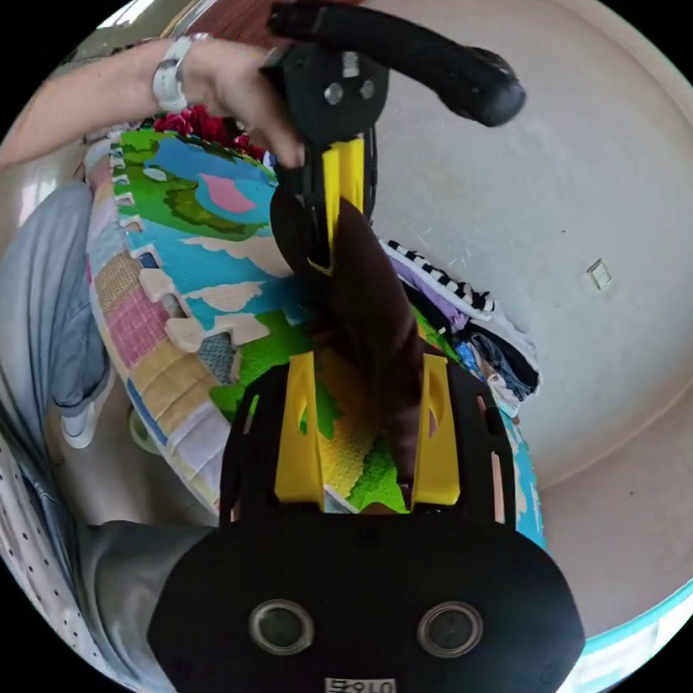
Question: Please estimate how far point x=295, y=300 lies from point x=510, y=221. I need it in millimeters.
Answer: 975 mm

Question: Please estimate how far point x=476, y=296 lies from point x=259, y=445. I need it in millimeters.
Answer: 851 mm

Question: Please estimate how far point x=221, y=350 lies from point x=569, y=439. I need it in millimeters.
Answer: 1627 mm

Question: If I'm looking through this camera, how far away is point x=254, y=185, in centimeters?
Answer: 50.5 cm

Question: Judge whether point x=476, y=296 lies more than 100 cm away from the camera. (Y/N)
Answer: N

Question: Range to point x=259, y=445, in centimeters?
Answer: 7.2 cm

